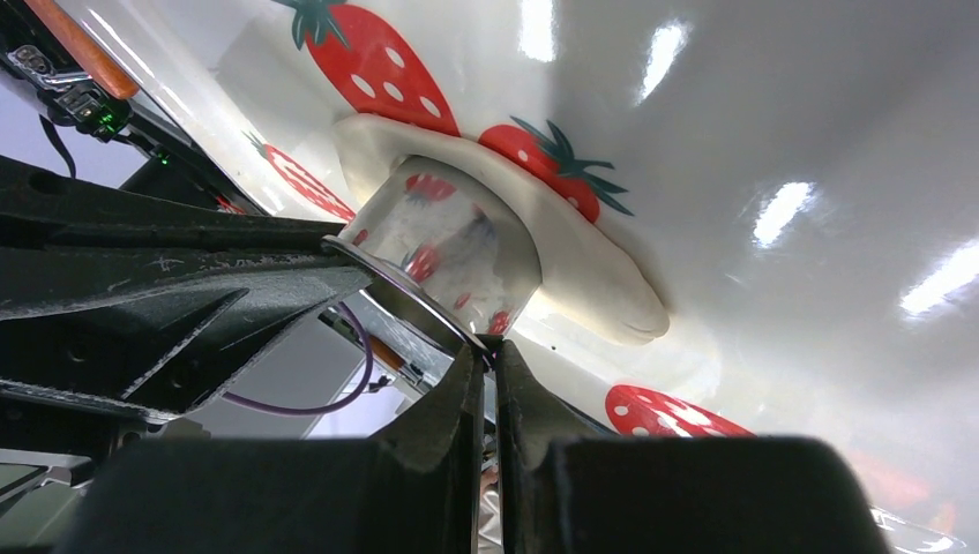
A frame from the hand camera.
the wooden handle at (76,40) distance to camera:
21.5 centimetres
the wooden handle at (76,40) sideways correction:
Left 18.1 centimetres
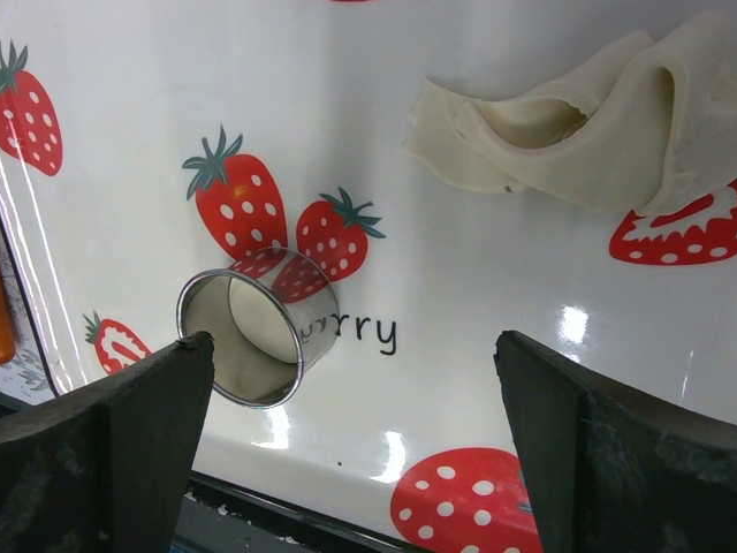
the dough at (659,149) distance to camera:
13.1 centimetres
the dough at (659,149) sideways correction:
Right 8.1 centimetres
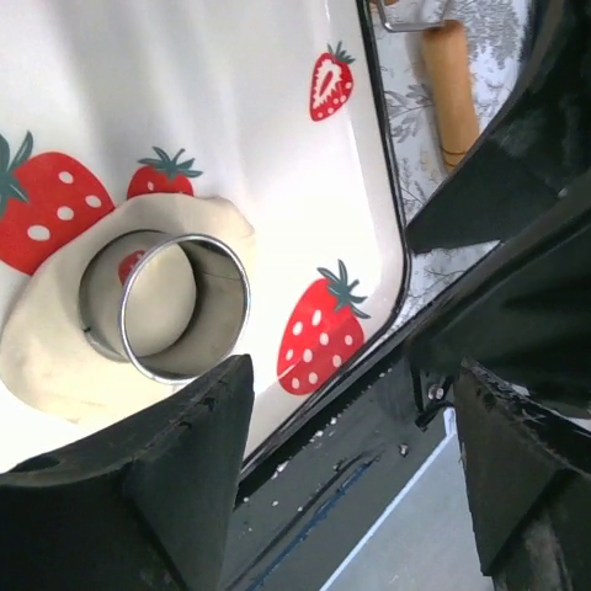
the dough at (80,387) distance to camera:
21.2 centimetres
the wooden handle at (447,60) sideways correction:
Right 6.1 centimetres
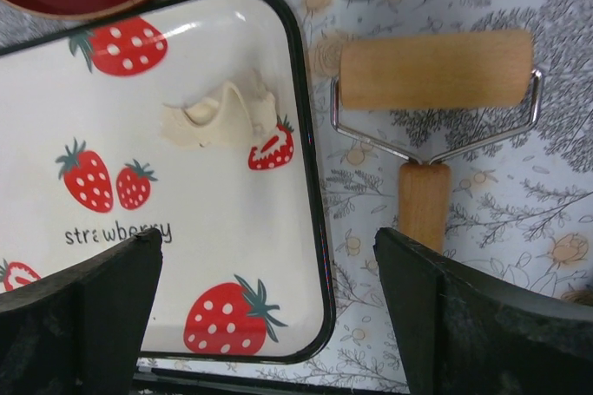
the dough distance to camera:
24.7 centimetres
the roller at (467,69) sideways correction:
Right 10.1 centimetres
